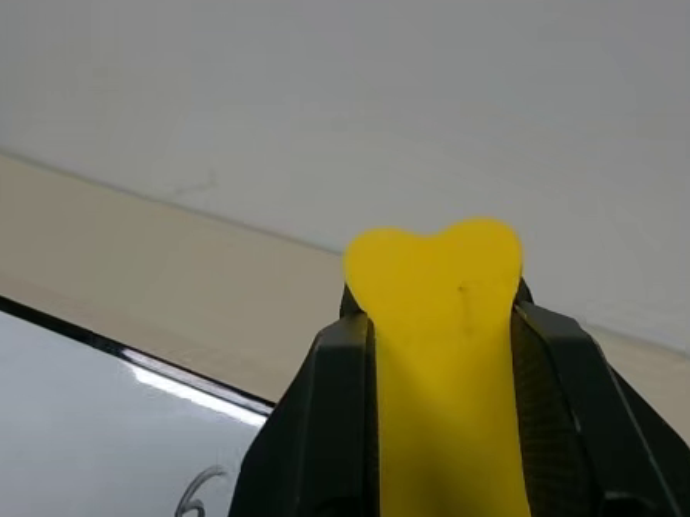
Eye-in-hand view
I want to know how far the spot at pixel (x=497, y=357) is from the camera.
Maybe 94 mm.

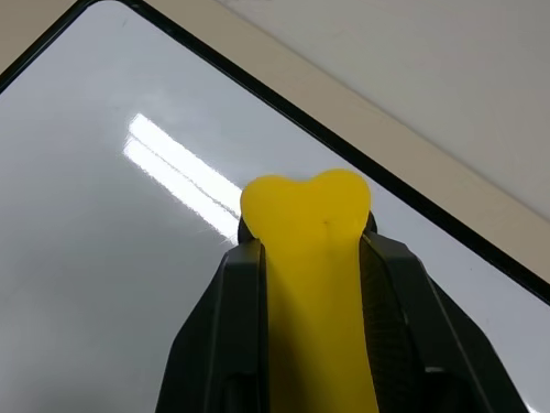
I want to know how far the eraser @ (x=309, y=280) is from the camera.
Maybe 98 mm.

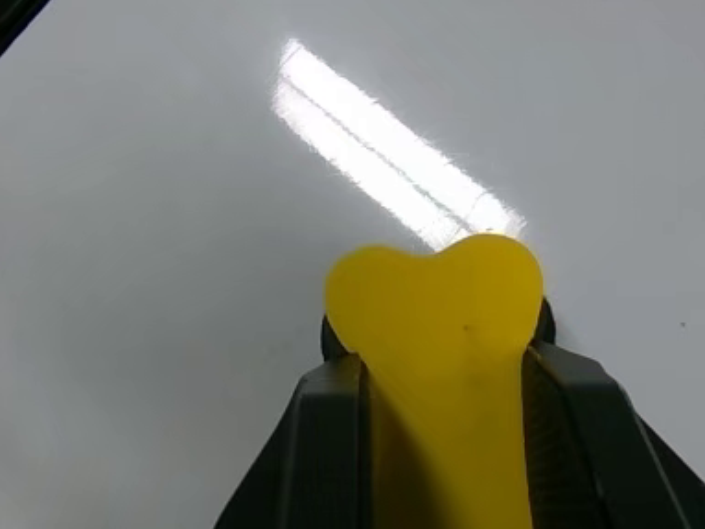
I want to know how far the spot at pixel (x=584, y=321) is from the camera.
Maybe 119 mm.

